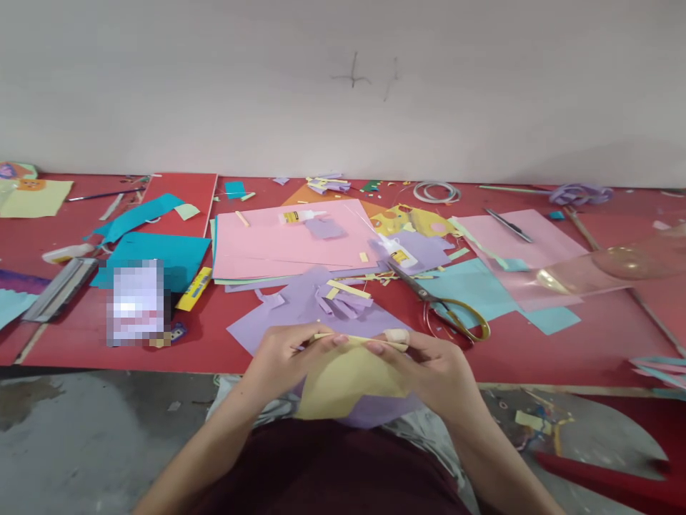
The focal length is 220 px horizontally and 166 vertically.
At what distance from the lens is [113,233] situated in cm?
37.0

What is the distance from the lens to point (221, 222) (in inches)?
17.16

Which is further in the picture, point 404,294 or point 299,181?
point 299,181

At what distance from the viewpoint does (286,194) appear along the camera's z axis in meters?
0.51

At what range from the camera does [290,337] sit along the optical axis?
21.4cm

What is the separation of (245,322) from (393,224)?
0.39 metres

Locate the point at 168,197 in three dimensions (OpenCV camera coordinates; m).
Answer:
(-0.387, -0.178, 0.434)

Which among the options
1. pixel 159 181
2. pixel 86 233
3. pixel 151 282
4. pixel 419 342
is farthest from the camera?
pixel 159 181

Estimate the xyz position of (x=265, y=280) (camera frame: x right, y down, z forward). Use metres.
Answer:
(-0.135, 0.055, 0.377)

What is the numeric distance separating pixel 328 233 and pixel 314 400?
343 mm

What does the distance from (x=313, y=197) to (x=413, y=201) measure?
9.17 inches

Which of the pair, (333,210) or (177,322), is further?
(333,210)

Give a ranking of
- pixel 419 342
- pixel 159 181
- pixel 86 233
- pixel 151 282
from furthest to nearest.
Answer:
1. pixel 159 181
2. pixel 86 233
3. pixel 151 282
4. pixel 419 342

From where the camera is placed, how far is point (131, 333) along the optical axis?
0.28m

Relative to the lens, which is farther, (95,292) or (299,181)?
(299,181)

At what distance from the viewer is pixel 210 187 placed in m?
0.48

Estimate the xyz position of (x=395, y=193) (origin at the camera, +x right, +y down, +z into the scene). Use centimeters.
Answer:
(12.1, -20.2, 56.8)

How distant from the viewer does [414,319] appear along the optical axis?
39.1 centimetres

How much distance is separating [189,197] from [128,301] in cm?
31.7

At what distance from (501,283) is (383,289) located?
0.718 ft

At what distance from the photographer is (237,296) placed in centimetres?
35.7

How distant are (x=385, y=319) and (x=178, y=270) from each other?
37.6 cm

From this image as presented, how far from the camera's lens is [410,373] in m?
0.22
